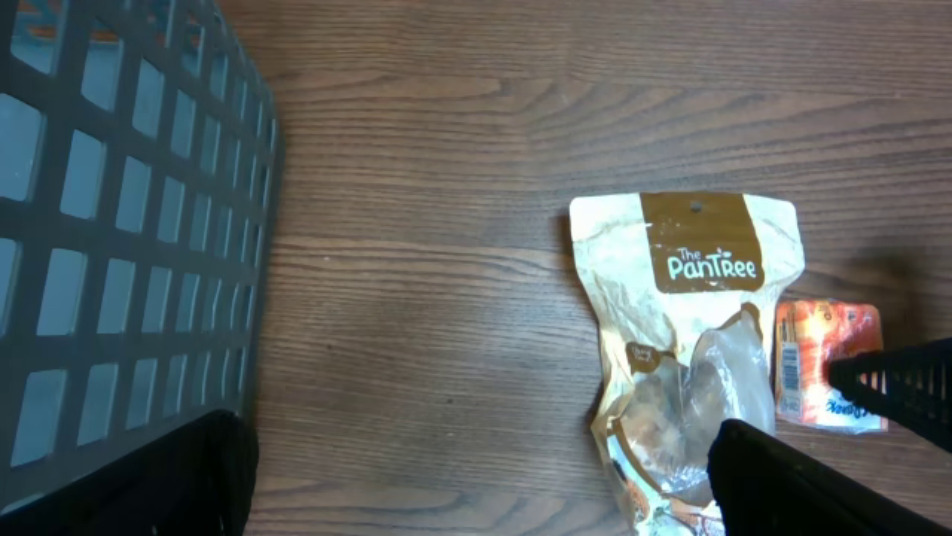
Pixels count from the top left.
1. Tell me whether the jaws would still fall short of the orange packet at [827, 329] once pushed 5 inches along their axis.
Yep.
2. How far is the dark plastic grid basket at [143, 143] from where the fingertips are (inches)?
6.6 inches.
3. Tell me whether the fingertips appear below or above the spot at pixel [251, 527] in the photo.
Above.
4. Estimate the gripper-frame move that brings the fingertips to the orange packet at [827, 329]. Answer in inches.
Right by 8.4 inches, down by 3.5 inches and forward by 7.0 inches.
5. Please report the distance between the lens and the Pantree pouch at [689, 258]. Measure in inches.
11.1 inches.
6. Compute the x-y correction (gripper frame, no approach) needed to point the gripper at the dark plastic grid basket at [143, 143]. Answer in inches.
Left by 4.8 inches and up by 1.4 inches.
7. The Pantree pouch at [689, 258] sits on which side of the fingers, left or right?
Right.
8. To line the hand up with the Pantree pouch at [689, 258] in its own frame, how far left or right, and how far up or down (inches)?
Right by 4.9 inches and down by 1.8 inches.
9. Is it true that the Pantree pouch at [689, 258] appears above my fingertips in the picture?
Yep.
